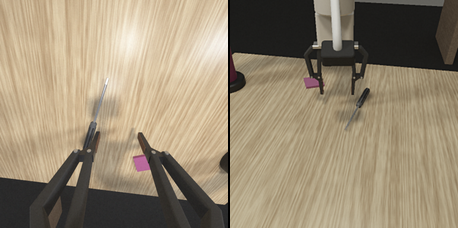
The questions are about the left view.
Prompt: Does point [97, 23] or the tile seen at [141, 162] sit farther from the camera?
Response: tile seen at [141, 162]

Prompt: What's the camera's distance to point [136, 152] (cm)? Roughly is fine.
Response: 21

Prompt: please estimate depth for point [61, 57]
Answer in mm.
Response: 139

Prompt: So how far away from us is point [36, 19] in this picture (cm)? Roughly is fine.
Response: 12

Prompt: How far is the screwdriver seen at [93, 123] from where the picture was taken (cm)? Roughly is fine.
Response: 17

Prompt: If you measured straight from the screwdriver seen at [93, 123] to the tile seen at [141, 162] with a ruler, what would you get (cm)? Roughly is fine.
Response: 15

